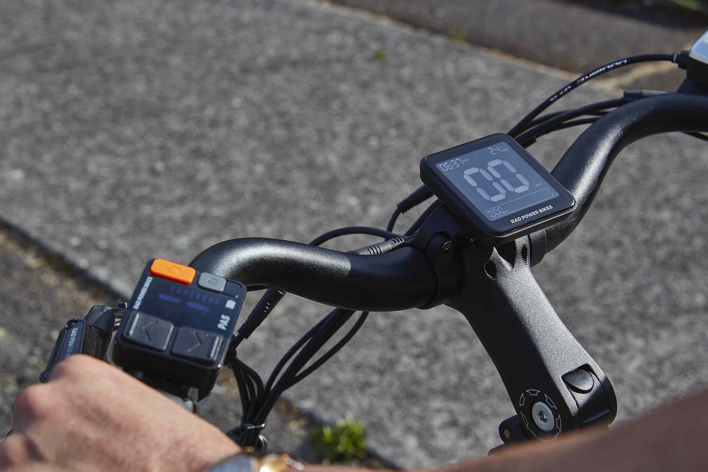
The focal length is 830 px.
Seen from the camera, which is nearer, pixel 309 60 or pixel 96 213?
pixel 96 213

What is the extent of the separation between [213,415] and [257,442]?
1.52m

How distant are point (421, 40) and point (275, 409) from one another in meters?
2.83

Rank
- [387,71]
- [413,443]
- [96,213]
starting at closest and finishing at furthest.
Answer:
[413,443] < [96,213] < [387,71]

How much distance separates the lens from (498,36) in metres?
4.95

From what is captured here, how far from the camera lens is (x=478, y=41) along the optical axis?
4893mm

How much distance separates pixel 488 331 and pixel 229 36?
13.2 ft

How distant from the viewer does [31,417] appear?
736 mm

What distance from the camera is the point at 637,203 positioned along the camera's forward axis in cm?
360

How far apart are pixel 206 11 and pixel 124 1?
53 cm

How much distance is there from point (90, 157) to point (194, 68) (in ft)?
3.12

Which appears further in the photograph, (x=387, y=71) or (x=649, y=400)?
(x=387, y=71)

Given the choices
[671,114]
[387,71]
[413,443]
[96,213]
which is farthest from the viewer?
[387,71]

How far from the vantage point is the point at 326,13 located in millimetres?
5077

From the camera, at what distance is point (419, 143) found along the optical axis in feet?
12.8

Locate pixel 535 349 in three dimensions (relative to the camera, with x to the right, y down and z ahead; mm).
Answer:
(225, 140, 1030)

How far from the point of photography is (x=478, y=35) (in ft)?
16.2

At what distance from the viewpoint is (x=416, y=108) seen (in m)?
4.17

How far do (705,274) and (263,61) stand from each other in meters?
2.51

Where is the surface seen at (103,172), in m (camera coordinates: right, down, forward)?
(-1.11, -0.28, 3.66)

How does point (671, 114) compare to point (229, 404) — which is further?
point (229, 404)

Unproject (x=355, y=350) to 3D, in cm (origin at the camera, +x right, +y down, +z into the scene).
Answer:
(1, 40, 289)

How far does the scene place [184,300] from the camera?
2.74 feet
